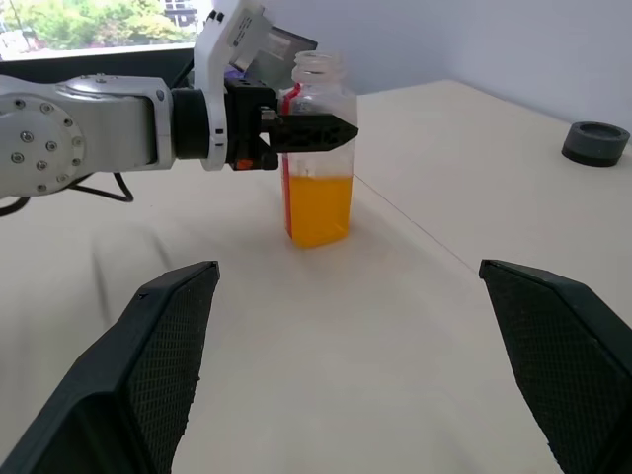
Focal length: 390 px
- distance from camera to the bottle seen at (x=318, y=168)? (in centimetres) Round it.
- 30 cm
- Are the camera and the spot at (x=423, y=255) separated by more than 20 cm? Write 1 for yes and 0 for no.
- 1
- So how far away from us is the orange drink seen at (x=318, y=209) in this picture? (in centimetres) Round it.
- 33 cm
